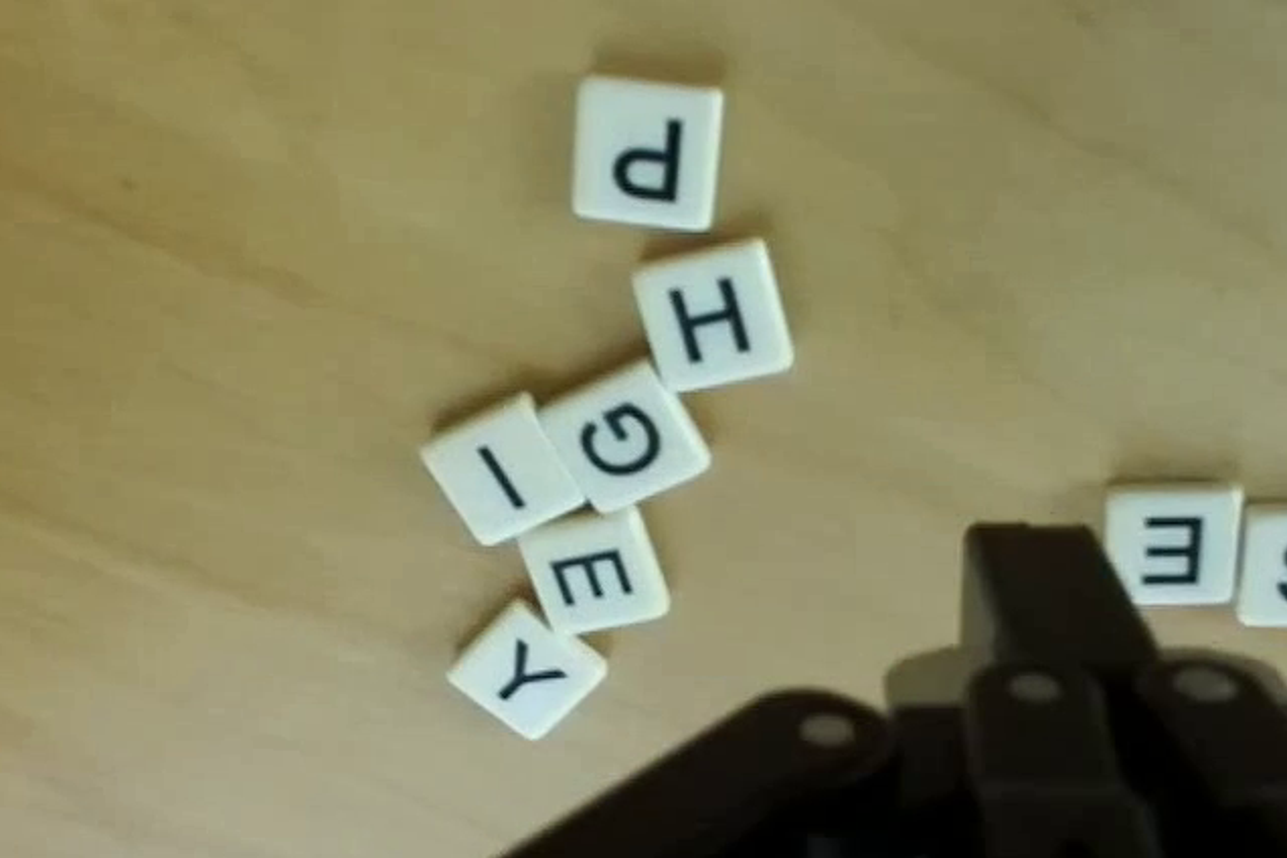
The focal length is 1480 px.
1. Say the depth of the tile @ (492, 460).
Approximately 21.4 centimeters
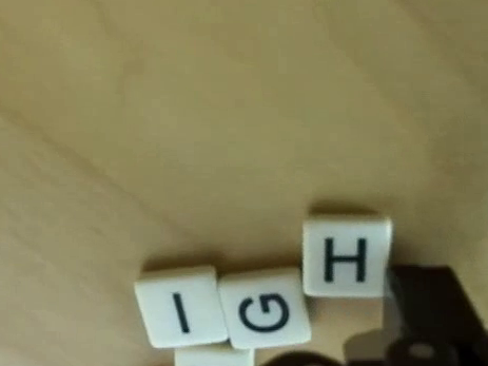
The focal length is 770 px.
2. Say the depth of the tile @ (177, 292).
Approximately 17.2 centimeters
